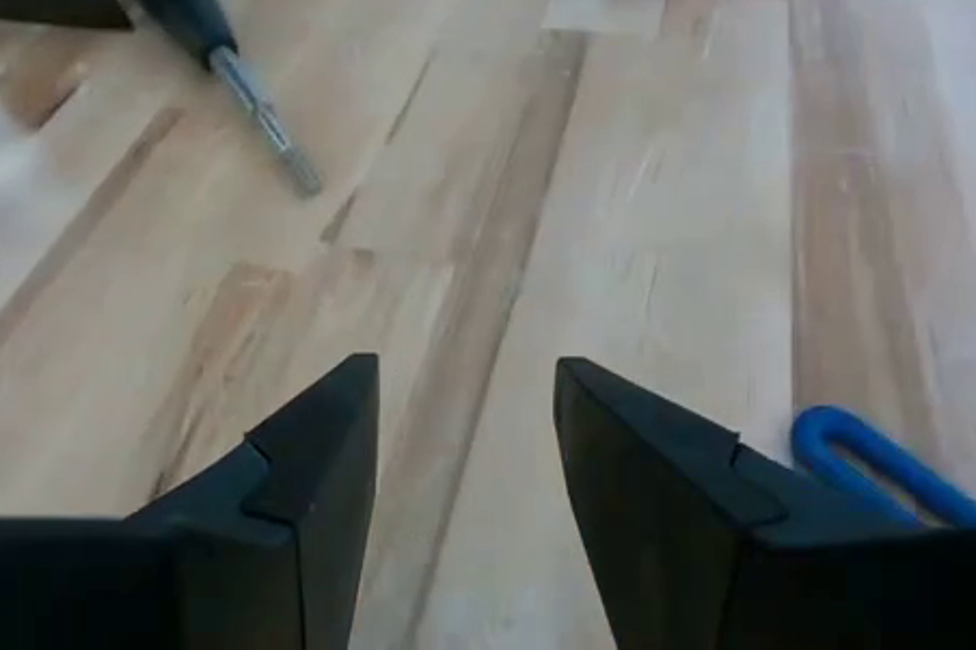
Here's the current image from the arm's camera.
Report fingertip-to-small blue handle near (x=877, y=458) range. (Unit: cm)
That's about 10.3 cm.

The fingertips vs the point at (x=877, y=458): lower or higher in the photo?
In the photo, the fingertips appear higher than the point at (x=877, y=458).

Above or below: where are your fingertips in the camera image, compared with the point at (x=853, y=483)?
The fingertips appear above the point at (x=853, y=483) in the camera image.

